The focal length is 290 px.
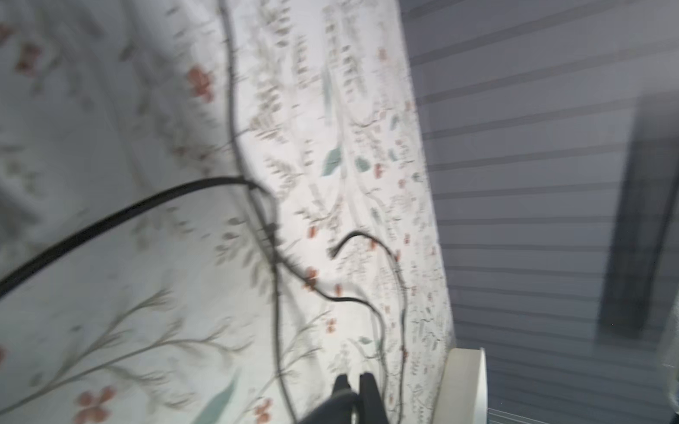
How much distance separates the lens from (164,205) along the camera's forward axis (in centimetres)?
12.6

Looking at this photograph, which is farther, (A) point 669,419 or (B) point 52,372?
(A) point 669,419

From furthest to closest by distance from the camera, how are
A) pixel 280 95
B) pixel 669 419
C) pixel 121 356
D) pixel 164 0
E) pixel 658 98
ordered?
pixel 669 419 > pixel 658 98 > pixel 280 95 > pixel 164 0 > pixel 121 356

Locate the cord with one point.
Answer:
(73, 239)

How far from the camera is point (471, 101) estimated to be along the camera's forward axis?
0.44 metres

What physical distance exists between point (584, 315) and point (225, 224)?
27.28 inches

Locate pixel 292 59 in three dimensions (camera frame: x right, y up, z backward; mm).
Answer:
(-31, 95, -200)

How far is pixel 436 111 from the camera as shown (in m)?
0.47

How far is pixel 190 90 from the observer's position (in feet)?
0.45

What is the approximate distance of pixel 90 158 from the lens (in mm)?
106

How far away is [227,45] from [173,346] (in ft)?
0.45

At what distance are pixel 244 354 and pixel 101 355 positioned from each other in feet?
0.21

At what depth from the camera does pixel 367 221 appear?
28.8 centimetres

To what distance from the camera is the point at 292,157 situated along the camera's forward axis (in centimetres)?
19.7

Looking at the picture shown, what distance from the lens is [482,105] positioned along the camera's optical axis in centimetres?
44.1

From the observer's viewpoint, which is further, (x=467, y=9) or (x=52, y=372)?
(x=467, y=9)

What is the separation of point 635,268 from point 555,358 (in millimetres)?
283

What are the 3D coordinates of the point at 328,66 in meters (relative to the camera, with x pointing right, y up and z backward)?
(-0.008, 0.108, -0.237)
